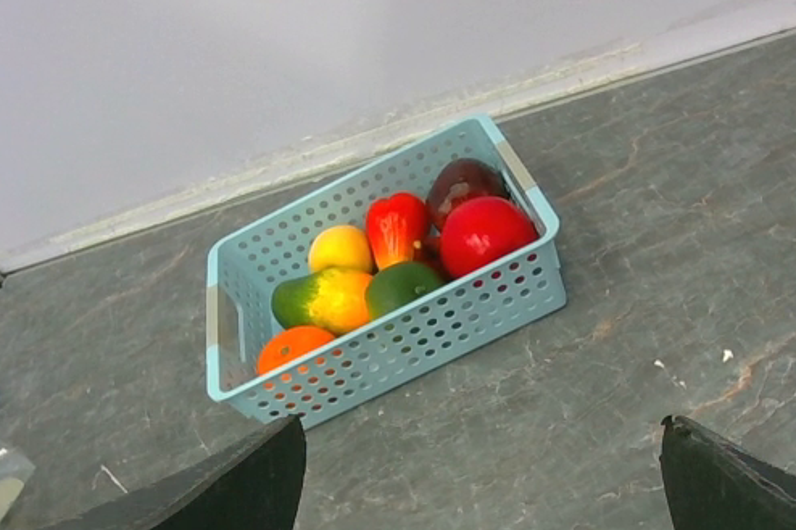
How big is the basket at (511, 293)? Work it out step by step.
Physical size ≈ 29.5 cm
Edge pixels: (207, 360), (543, 197)
Size in the image = √((543 − 207)² + (360 − 197)²) = 373 px
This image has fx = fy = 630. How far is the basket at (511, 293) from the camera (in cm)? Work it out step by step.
Depth = focal length × physical size ÷ size in the image = 630 × 29.5 ÷ 373 = 49.8 cm
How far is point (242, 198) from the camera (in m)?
0.812
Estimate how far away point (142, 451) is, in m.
0.587
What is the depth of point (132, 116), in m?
0.764
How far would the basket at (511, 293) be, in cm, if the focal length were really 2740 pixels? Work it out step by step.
Depth = focal length × physical size ÷ size in the image = 2740 × 29.5 ÷ 373 = 216.7 cm
